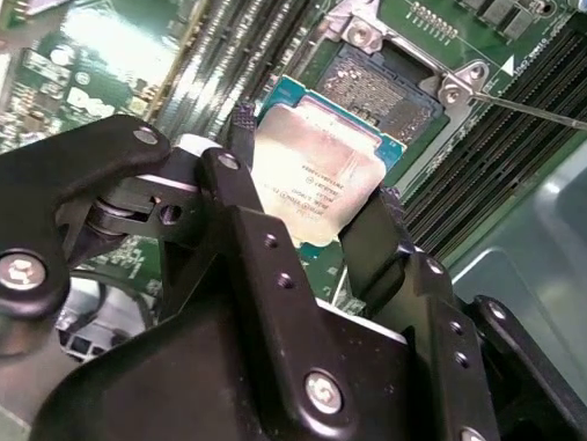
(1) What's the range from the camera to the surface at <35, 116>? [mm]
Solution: 194 mm
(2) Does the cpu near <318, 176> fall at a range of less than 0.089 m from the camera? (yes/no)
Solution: no
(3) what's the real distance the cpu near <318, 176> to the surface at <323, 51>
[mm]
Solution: 65 mm
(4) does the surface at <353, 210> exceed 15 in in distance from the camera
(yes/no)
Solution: no
